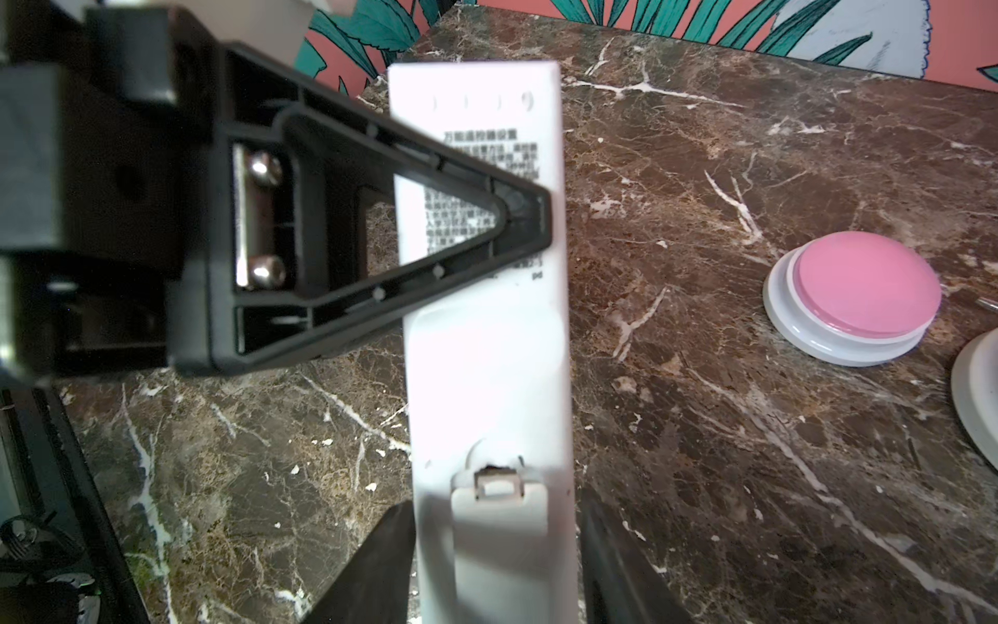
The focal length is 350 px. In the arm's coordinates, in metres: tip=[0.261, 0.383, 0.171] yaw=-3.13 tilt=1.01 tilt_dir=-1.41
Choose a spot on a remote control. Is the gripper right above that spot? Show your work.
Remote control: at (487, 378)
Going straight down, the gripper lands at: (491, 524)
Error right in the picture ≈ 0.004 m
Error up in the picture ≈ 0.030 m
Picture right, in the arm's axes = (cos(yaw), sin(yaw)) = (cos(-3.13), sin(-3.13)) = (-1.000, -0.012)
Picture up, in the arm's axes = (-sin(yaw), cos(yaw)) = (0.012, -1.000)
Move = error right × picture right + error up × picture up = 0.004 × (-1.000, -0.012) + 0.030 × (0.012, -1.000) = (-0.004, -0.030) m
Target = tip + move = (0.261, 0.383) + (-0.004, -0.030) = (0.257, 0.353) m
Distance to move = √((-0.004)² + (-0.030)²) = 0.030 m
Lined up (within 0.02 m)? 0.030 ≥ 0.02, so no
